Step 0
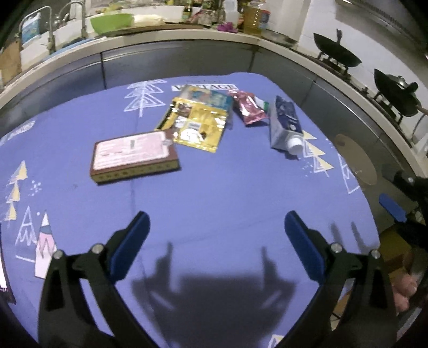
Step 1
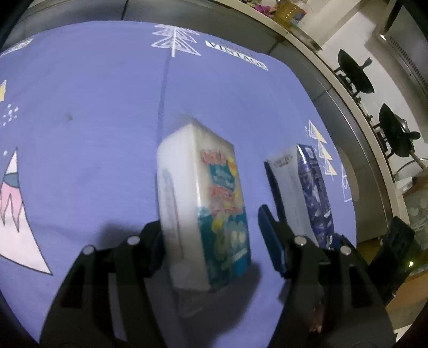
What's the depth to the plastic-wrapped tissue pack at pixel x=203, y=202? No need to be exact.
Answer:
Judging by eye, the plastic-wrapped tissue pack at pixel x=203, y=202 is 0.08 m from the camera.
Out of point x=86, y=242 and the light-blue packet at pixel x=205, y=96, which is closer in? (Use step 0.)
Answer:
When point x=86, y=242 and the light-blue packet at pixel x=205, y=96 are compared by distance to the camera, the closer is point x=86, y=242.
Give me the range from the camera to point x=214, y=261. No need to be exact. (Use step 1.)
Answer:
From the lens, point x=214, y=261 is about 0.08 m away.
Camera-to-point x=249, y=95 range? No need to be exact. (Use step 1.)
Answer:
Judging by eye, point x=249, y=95 is 0.24 m from the camera.
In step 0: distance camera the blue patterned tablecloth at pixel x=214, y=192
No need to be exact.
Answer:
The blue patterned tablecloth at pixel x=214, y=192 lies at roughly 0.21 m from the camera.
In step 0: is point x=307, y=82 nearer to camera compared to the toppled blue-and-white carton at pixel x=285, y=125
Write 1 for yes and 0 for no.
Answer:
0
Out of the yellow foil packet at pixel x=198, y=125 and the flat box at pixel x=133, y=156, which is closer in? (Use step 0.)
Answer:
In the depth comparison of the yellow foil packet at pixel x=198, y=125 and the flat box at pixel x=133, y=156, the closer one is the flat box.
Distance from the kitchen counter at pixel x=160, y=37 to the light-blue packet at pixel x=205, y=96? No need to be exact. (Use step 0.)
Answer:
The light-blue packet at pixel x=205, y=96 and the kitchen counter at pixel x=160, y=37 sit about 0.43 m from each other.
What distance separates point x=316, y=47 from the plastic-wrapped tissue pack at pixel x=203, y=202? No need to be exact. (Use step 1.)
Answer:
The distance separating point x=316, y=47 and the plastic-wrapped tissue pack at pixel x=203, y=202 is roughly 1.08 m.
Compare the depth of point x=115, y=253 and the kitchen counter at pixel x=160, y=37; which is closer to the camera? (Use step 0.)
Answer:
Comparing how far point x=115, y=253 and the kitchen counter at pixel x=160, y=37 are from the camera, the nearer is point x=115, y=253.
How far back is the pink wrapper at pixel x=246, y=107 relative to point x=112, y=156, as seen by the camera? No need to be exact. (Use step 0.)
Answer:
Along the optical axis, the pink wrapper at pixel x=246, y=107 is offset behind point x=112, y=156 by 0.12 m.
